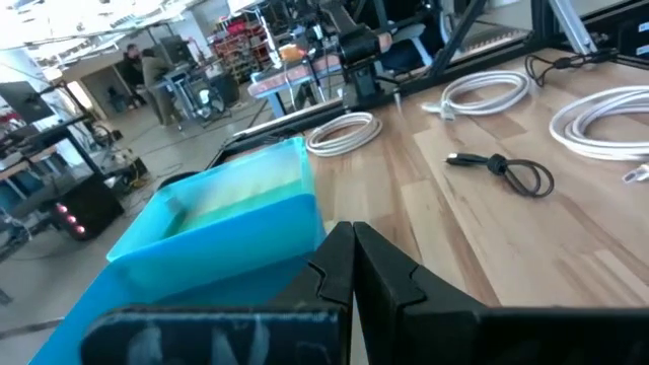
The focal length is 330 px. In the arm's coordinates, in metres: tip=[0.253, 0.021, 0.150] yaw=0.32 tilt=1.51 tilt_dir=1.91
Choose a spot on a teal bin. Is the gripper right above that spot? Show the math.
Teal bin: at (210, 249)
Going straight down, the gripper lands: below the picture
Error right in the picture ≈ -0.187 m
Error up in the picture ≈ 0.217 m
Picture right, in the arm's axes = (cos(yaw), sin(yaw)) = (cos(0.32), sin(0.32)) = (0.949, 0.315)
Picture up, in the arm's axes = (-sin(yaw), cos(yaw)) = (-0.315, 0.949)
Move = error right × picture right + error up × picture up = -0.187 × (0.949, 0.315) + 0.217 × (-0.315, 0.949) = (-0.246, 0.147) m
New position = tip + move = (0.253, 0.021) + (-0.246, 0.147) = (0.007, 0.168) m
Length of the move = √((-0.246)² + 0.147²) = 0.287 m
Lined up (within 0.02 m)? 0.287 ≥ 0.02, so no
